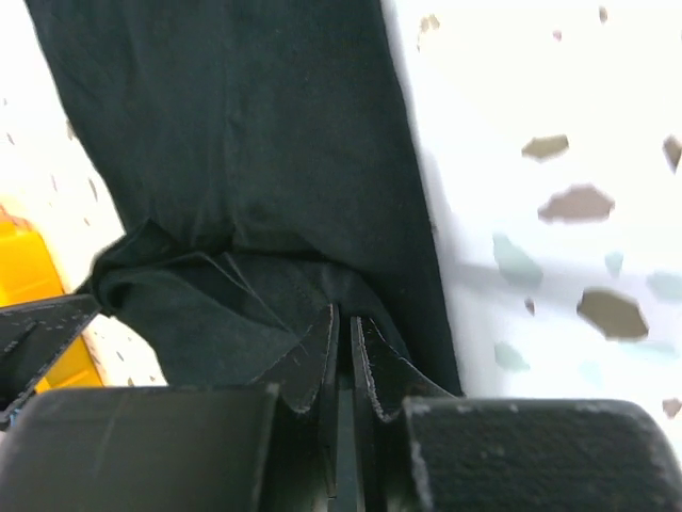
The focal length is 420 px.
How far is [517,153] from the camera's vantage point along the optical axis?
13.2 cm

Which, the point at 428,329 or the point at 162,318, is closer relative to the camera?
the point at 428,329

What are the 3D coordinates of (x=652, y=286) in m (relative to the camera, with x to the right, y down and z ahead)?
(0.091, 0.007, 0.124)

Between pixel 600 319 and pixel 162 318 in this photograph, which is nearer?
pixel 600 319

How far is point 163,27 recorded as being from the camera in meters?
0.20

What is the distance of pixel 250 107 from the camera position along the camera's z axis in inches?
7.16

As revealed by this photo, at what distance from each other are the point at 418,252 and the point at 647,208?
0.240ft

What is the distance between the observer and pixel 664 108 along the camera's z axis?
0.11 meters

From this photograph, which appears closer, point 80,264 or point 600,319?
point 600,319

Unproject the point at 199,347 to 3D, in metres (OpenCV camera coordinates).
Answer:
(-0.091, 0.051, 0.255)

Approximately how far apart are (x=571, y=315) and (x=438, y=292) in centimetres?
4.7

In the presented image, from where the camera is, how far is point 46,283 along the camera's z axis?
440mm

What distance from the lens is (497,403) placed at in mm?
33

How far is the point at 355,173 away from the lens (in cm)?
16.1

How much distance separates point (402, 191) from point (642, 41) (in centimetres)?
8.0

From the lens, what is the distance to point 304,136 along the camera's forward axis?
0.17 metres

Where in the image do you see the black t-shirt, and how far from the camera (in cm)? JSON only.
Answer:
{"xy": [245, 128], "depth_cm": 18.8}

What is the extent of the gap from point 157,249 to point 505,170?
204 mm
